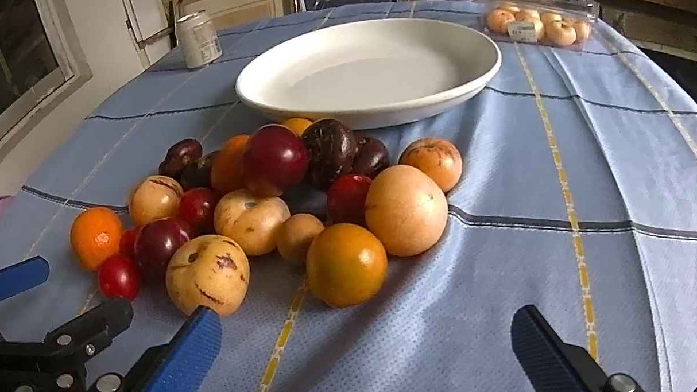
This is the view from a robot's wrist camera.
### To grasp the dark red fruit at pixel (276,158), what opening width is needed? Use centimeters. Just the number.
4.0

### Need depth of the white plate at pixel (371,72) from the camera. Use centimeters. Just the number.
35.3

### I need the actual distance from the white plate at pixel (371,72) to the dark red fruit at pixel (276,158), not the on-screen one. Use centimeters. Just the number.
21.3

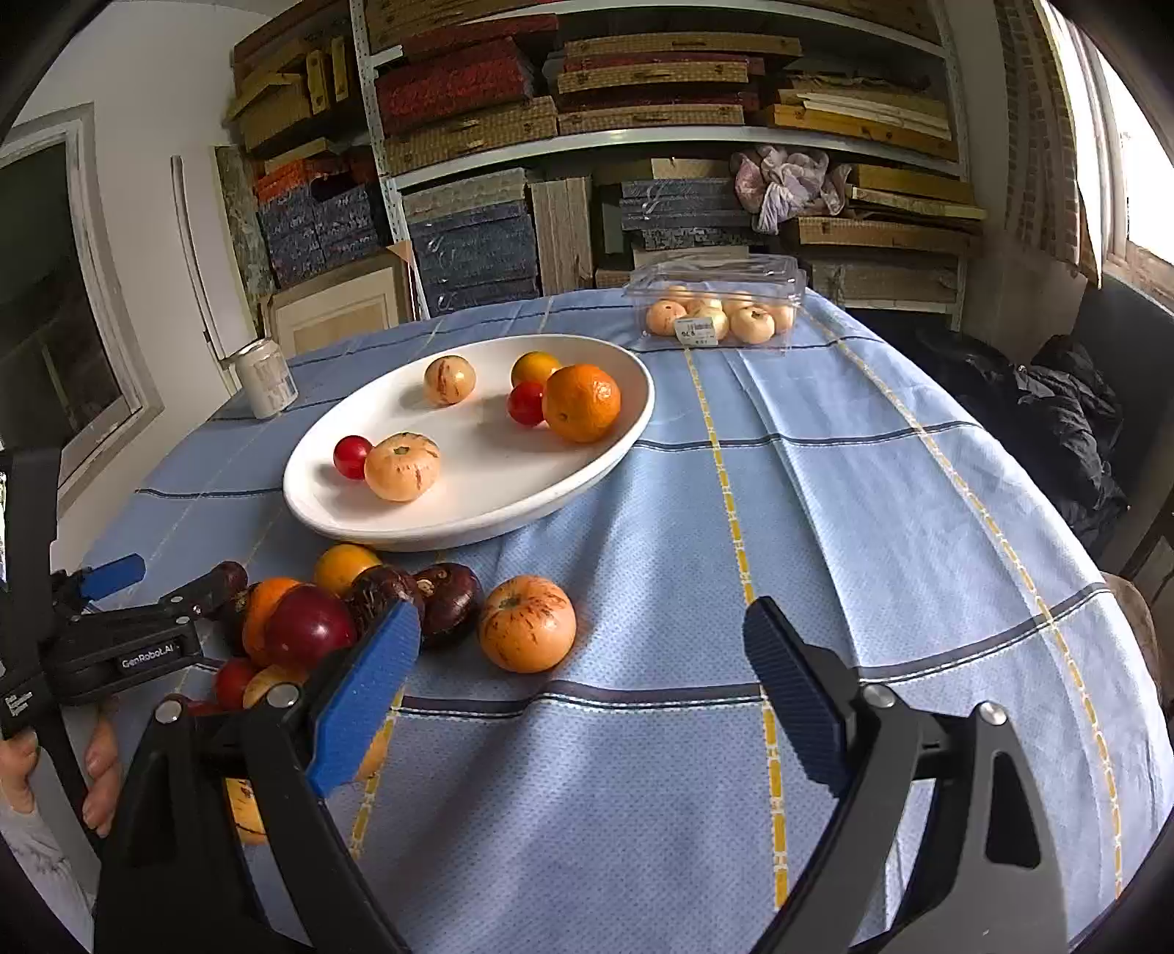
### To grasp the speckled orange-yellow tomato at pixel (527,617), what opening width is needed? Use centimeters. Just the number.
3.7

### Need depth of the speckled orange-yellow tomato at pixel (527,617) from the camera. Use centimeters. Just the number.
15.9

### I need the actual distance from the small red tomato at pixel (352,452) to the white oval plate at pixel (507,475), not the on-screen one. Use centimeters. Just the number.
10.9

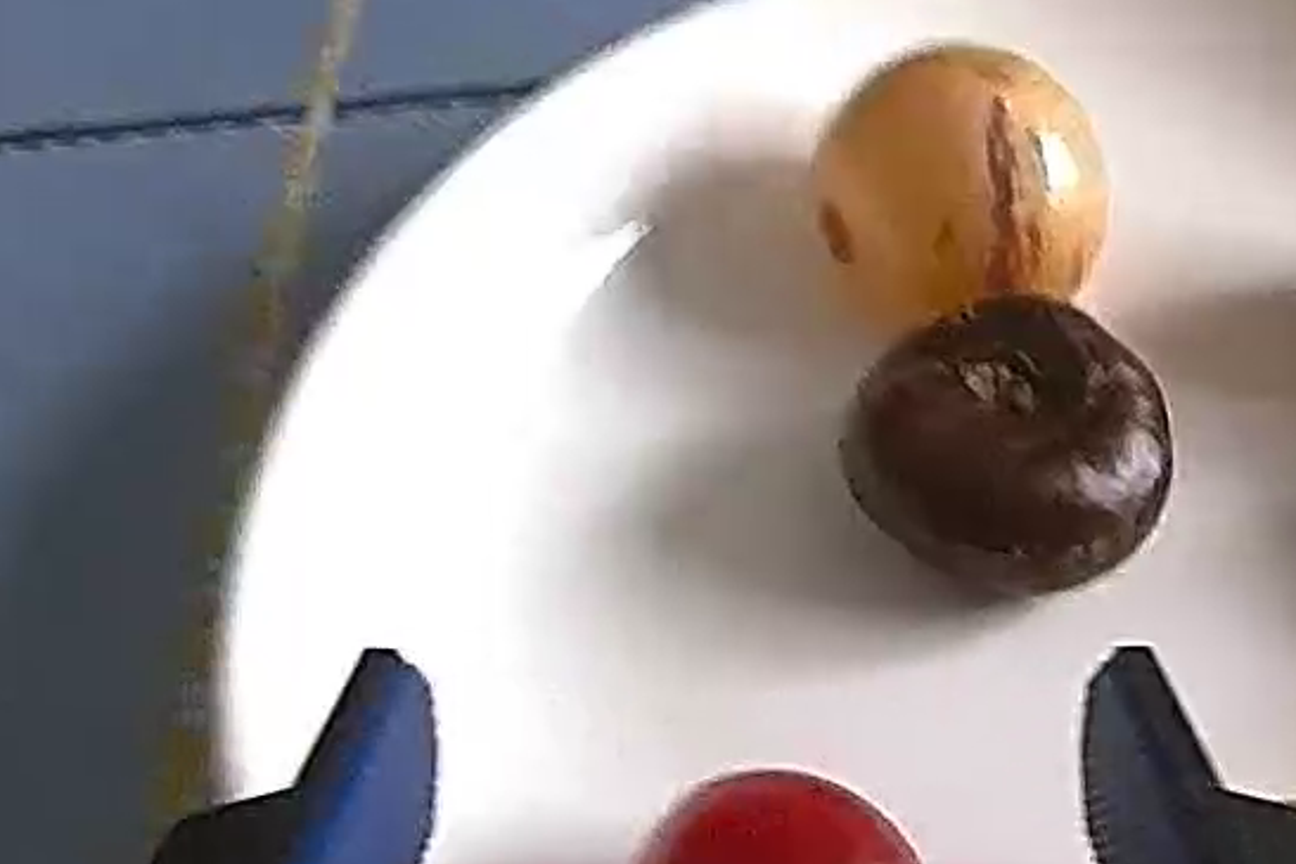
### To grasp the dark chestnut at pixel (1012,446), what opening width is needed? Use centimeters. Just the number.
4.1

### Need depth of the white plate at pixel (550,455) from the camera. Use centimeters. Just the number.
19.5

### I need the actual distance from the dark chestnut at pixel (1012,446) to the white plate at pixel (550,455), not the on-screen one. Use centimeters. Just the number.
6.2

